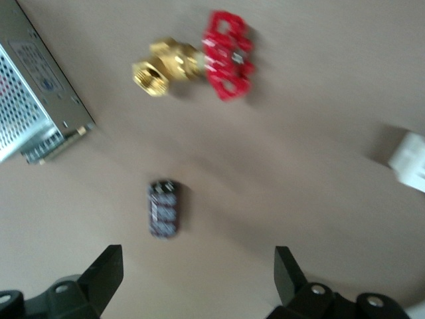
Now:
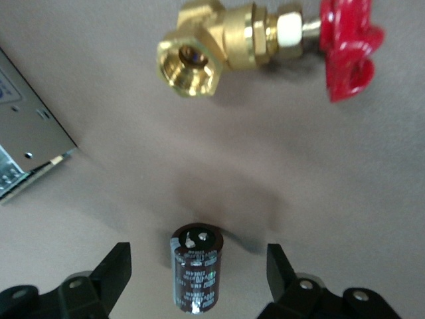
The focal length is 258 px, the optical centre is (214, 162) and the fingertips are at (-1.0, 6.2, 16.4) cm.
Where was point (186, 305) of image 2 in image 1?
[155, 231]
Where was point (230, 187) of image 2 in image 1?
[186, 155]
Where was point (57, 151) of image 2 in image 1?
[82, 124]
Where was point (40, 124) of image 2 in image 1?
[73, 107]
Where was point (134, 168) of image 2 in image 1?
[129, 139]
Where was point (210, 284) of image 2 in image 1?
[172, 219]
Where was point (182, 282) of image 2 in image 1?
[151, 213]
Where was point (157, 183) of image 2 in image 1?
[143, 149]
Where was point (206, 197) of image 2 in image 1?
[172, 161]
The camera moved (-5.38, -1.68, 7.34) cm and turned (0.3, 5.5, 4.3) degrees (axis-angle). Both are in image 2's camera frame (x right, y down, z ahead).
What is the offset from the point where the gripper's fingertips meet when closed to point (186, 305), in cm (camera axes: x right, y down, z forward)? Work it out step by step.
Same point in image 1: (155, 231)
Lens distortion: small
Corrected for the turn = (155, 231) rotated by (-0.3, -5.5, -4.3) degrees = (134, 240)
Parallax in y = 240 - 305 = -65 px
Pixels from centre = 240 - 162 = 78 px
Depth = (focal length · move down - pixels from centre · move ahead) / parallax = (258 · (-1.68) - 78 · 7.34) / (-65) = (-433.44 - 572.52) / (-65) = -1005.96 / (-65) = 15.5 cm
Right of the camera = (x - centre x) · depth / focal length = (186 - 214) · 15.5 / 258 = -1.7 cm
Down from the camera = (y - centre y) · depth / focal length = (305 - 162) · 15.5 / 258 = 8.6 cm
Offset = (right, down, depth) - fingertips = (-1.7, 8.6, 15.5) - (-1.0, 6.2, 16.4) = (-0.7, 2.4, -0.9) cm
Is that point where the fingertips would close? no
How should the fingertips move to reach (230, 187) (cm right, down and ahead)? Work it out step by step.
Same point in image 1: (186, 155)
Lens distortion: small
Corrected for the turn = (186, 155) rotated by (-0.3, -5.5, -4.3) degrees = (160, 159)
Parallax in x = 160 - 230 = -70 px
Pixels from centre = 160 - 214 = -54 px
Depth = (focal length · move right - pixels from centre · move ahead) / parallax = (258 · (-5.38) - (-54) · 7.34) / (-70) = (-1388.04 - (-396.36)) / (-70) = -991.68 / (-70) = 14.2 cm
Right of the camera = (x - centre x) · depth / focal length = (230 - 214) · 14.2 / 258 = 0.9 cm
Down from the camera = (y - centre y) · depth / focal length = (187 - 162) · 14.2 / 258 = 1.4 cm
Offset = (right, down, depth) - fingertips = (0.9, 1.4, 14.2) - (-1.0, 6.2, 16.4) = (1.9, -4.8, -2.2) cm
Is that point where the fingertips would close? no
